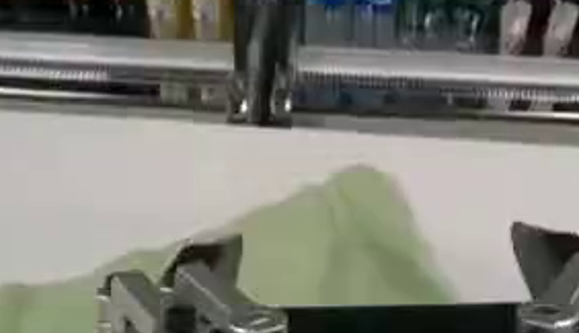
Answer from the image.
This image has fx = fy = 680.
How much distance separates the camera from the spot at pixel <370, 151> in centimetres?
31.5
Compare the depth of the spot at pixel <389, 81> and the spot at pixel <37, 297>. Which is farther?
spot at pixel <389, 81>
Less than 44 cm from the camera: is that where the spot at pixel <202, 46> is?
Nope
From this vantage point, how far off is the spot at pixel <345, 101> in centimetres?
109.7
